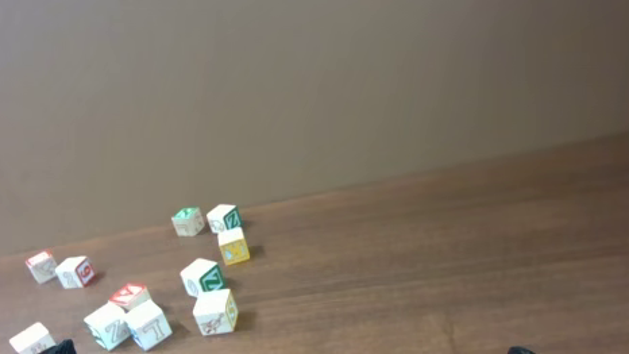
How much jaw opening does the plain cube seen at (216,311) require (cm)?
The width of the plain cube seen at (216,311) is 3.7 cm.
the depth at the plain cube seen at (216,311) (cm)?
The plain cube seen at (216,311) is at a depth of 38.8 cm.
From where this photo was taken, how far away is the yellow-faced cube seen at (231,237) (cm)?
The distance between the lens and the yellow-faced cube seen at (231,237) is 51.5 cm.
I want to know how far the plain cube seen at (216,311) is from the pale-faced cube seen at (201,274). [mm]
The direct distance between the plain cube seen at (216,311) and the pale-faced cube seen at (201,274) works out to 67 mm.
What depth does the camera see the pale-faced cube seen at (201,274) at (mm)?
In this image, the depth of the pale-faced cube seen at (201,274) is roughly 445 mm.
